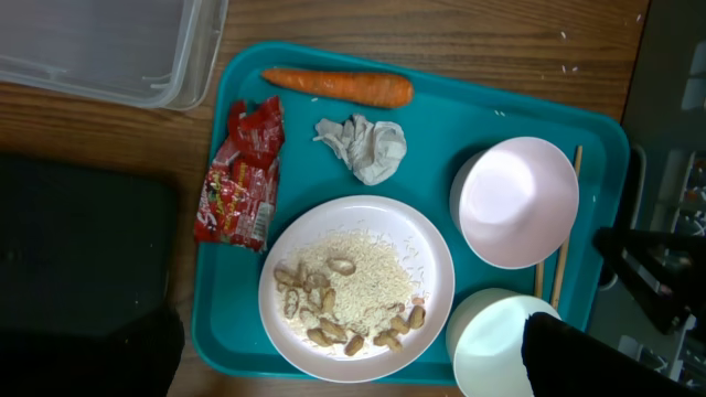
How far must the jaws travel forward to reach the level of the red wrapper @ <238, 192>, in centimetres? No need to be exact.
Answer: 20
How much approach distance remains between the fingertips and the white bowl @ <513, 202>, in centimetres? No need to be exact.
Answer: 26
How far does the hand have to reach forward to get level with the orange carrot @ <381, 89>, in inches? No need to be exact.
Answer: 9
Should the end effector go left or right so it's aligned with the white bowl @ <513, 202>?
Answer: right
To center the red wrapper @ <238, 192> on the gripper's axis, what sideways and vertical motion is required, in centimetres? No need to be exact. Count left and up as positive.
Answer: [10, -5]
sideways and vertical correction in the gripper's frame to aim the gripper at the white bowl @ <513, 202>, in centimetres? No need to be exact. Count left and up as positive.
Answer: [-16, -9]
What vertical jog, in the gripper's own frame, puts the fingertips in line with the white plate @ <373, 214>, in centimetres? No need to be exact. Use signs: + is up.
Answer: -9
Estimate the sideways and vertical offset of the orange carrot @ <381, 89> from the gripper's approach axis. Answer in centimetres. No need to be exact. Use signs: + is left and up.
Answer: [-2, 2]
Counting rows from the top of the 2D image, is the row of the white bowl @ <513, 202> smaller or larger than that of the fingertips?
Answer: smaller
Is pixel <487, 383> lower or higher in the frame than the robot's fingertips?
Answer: lower
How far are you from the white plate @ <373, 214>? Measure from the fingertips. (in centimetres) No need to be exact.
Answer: 24
